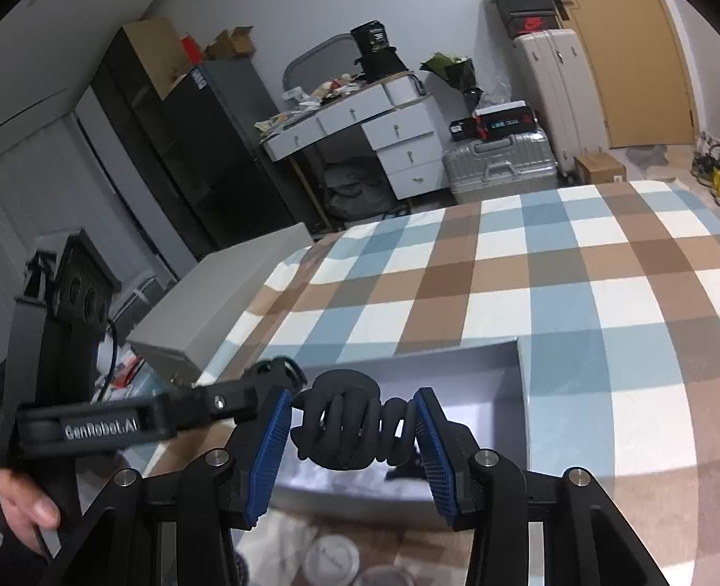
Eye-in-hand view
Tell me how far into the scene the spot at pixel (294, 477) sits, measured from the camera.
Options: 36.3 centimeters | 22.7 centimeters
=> 22.7 centimeters
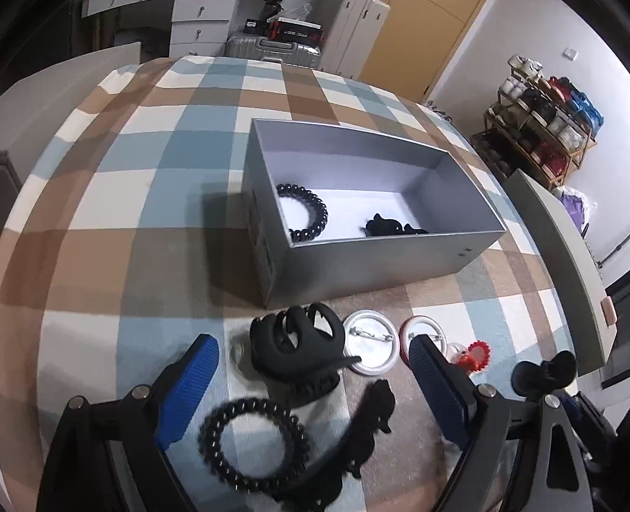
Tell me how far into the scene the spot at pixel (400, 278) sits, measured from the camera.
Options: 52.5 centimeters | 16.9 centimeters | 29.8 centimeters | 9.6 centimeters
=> 16.9 centimeters
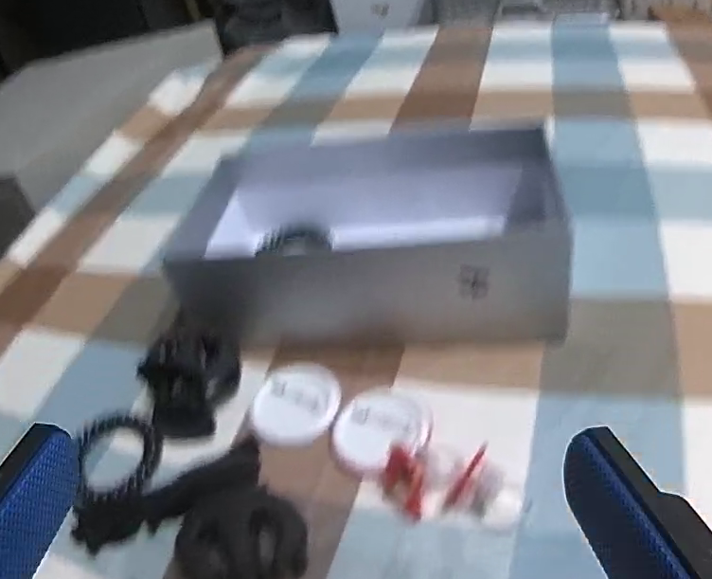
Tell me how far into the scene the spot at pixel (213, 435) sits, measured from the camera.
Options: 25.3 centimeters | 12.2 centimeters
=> 25.3 centimeters
